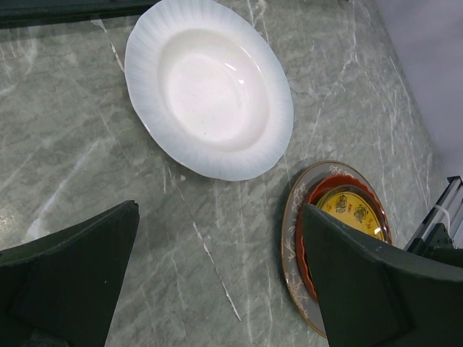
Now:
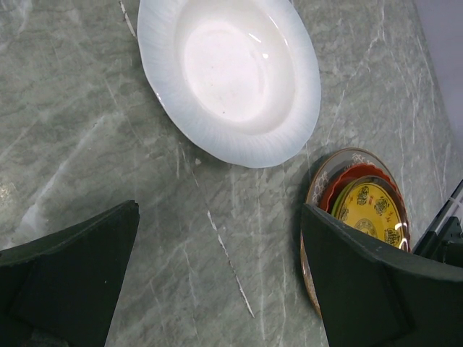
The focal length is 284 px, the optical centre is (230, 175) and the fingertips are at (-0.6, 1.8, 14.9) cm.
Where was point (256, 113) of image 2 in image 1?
[235, 133]
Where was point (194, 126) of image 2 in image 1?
[176, 147]
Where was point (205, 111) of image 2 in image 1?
[187, 133]
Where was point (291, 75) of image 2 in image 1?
[265, 98]
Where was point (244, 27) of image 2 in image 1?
[221, 58]
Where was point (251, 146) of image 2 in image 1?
[229, 162]
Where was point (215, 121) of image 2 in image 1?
[196, 141]
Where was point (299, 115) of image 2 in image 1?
[273, 132]
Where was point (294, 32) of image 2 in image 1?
[266, 59]
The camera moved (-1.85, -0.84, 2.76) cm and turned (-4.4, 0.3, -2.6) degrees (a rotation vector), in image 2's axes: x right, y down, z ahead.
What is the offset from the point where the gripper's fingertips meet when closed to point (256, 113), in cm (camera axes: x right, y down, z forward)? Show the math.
In image 1: (235, 133)
Lens distortion: small
Corrected for the turn = (235, 133) rotated by (4.4, -0.3, 2.6) degrees = (236, 111)
Disparity in x = 236 - 256 = -20 px
Pixels from centre = 236 - 230 = 6 px
Depth = (focal length * move right - pixels from centre * move ahead) / disparity = (284 * (-1.85) - 6 * 2.76) / (-20) = (-525.4 - 16.56) / (-20) = -541.96 / (-20) = 27.1 cm
Right of the camera = (x - centre x) * depth / focal length = (256 - 230) * 27.1 / 284 = 2.5 cm
Down from the camera = (y - centre y) * depth / focal length = (113 - 175) * 27.1 / 284 = -5.9 cm
From the fingertips = (right, down, depth) - fingertips = (2.5, -5.9, 27.1) - (-0.6, 1.8, 14.9) = (3.1, -7.7, 12.2) cm
Between the fingers? no
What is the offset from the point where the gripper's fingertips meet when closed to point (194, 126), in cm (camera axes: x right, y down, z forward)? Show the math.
In image 1: (176, 147)
Lens distortion: small
Corrected for the turn = (176, 147) rotated by (4.4, -0.3, 2.6) degrees = (176, 122)
Disparity in x = 176 - 194 = -18 px
Pixels from centre = 176 - 230 = -54 px
Depth = (focal length * move right - pixels from centre * move ahead) / disparity = (284 * (-1.85) - (-54) * 2.76) / (-18) = (-525.4 - (-149.04)) / (-18) = -376.36 / (-18) = 20.9 cm
Right of the camera = (x - centre x) * depth / focal length = (194 - 230) * 20.9 / 284 = -2.6 cm
Down from the camera = (y - centre y) * depth / focal length = (126 - 175) * 20.9 / 284 = -3.6 cm
From the fingertips = (right, down, depth) - fingertips = (-2.6, -3.6, 20.9) - (-0.6, 1.8, 14.9) = (-2.0, -5.4, 6.0) cm
Between the fingers? no
